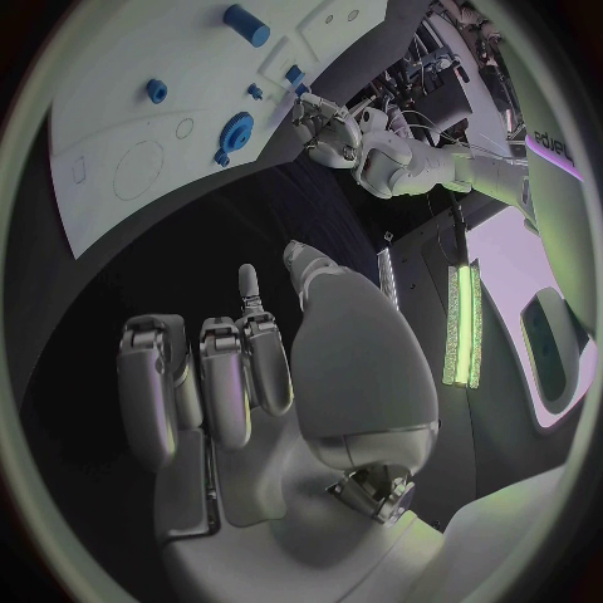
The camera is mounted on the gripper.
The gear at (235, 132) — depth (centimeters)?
19.8 cm
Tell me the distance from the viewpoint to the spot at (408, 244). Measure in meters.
2.102 m
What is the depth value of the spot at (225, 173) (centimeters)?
32.7 cm
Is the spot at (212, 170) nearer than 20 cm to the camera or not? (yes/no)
No
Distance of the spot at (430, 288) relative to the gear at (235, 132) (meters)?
2.115 m
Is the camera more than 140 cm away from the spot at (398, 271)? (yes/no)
Yes
